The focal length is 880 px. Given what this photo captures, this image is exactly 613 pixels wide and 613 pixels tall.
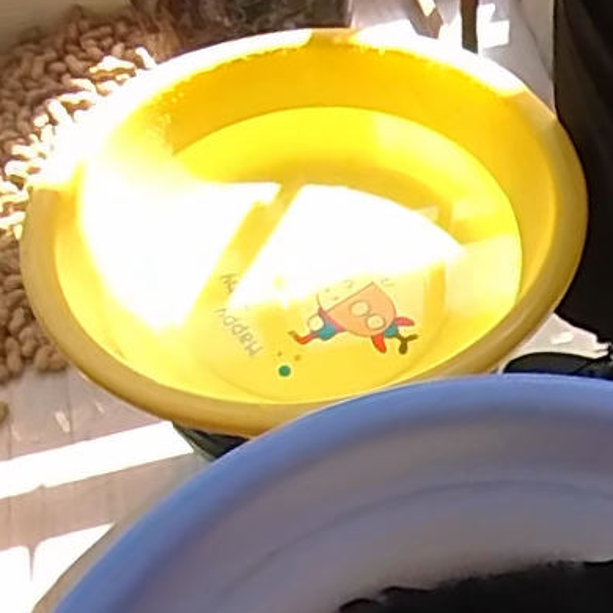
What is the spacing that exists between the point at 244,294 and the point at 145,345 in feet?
0.267

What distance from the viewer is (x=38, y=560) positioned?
773 millimetres

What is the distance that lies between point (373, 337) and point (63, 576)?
370mm

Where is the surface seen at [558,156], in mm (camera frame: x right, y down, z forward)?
(161, -96, 556)

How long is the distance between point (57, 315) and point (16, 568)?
1.164 feet

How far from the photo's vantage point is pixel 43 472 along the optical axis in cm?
82.4

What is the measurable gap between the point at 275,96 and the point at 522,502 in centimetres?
38.3

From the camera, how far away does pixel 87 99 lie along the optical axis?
1.107m

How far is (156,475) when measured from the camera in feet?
2.677

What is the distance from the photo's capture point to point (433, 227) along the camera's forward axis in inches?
24.96

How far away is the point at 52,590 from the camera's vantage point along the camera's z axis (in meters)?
0.761

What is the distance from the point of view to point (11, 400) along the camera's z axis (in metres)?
0.876

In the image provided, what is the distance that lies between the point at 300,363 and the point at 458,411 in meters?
0.214

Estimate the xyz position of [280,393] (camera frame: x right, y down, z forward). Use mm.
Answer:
(-16, 57, 578)

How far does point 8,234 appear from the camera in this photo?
99.1cm

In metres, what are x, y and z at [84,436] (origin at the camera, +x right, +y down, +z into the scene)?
(-0.209, 0.122, 0.848)

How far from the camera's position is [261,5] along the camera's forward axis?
82.4 centimetres
